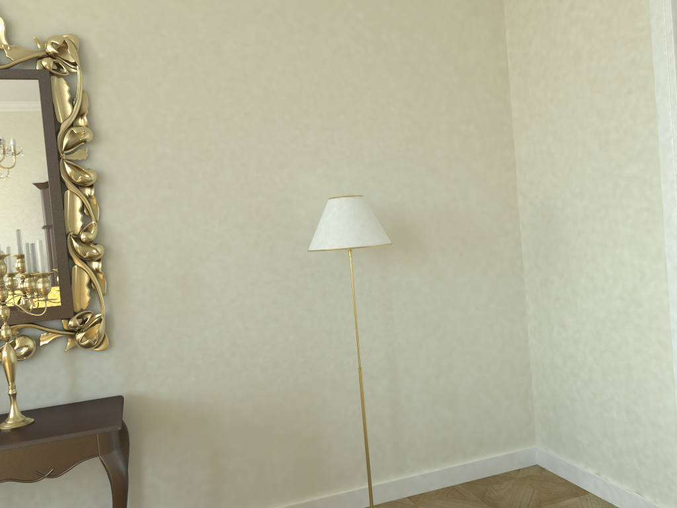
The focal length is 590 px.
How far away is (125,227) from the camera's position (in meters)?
2.61

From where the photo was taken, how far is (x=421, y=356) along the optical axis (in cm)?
309

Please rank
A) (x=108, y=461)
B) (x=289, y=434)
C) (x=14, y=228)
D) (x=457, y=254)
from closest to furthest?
(x=108, y=461)
(x=14, y=228)
(x=289, y=434)
(x=457, y=254)

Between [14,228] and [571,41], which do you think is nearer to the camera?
[14,228]

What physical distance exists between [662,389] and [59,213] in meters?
2.65

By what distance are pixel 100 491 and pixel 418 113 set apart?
236cm

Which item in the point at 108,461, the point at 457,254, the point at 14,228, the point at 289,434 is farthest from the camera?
the point at 457,254

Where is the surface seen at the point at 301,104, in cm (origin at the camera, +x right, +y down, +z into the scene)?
(-18, -73, 287)

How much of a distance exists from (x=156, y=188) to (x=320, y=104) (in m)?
0.90

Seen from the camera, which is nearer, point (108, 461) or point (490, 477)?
point (108, 461)

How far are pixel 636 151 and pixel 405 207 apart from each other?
1093 millimetres

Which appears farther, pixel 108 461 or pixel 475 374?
pixel 475 374

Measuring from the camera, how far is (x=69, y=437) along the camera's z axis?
2046mm

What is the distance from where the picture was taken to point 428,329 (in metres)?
3.10

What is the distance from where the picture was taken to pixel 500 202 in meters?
3.25

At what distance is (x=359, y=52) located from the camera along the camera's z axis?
9.75 ft

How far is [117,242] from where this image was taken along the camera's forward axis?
2.60 meters

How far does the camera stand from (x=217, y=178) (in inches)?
108

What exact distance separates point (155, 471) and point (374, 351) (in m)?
1.18

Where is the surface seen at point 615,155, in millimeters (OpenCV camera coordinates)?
(1230, -437, 2607)

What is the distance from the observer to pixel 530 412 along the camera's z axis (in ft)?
10.9

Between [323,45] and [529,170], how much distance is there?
4.19ft

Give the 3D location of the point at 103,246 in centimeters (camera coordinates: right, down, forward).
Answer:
(-103, -3, 258)
